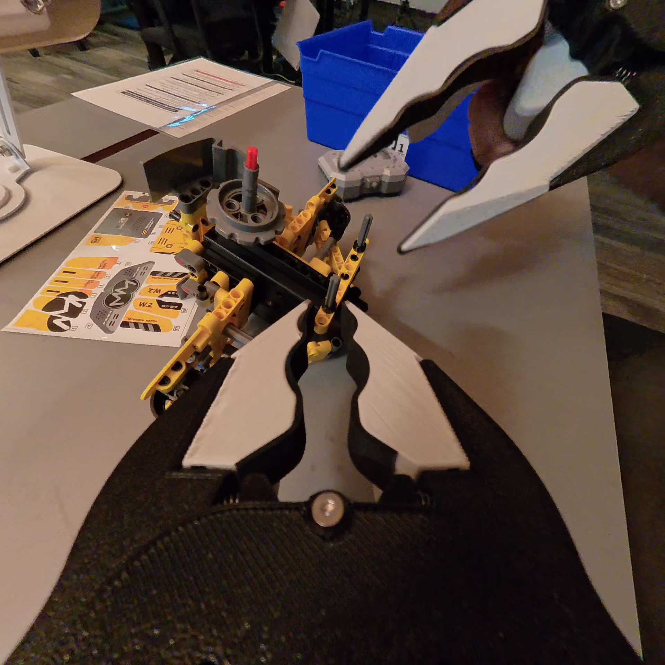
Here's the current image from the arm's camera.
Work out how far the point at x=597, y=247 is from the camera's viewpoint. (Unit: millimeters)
1608 millimetres
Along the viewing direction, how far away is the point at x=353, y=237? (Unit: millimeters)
304 millimetres
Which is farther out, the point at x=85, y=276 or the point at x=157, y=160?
the point at x=85, y=276
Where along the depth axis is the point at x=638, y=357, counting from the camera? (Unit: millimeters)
242 millimetres
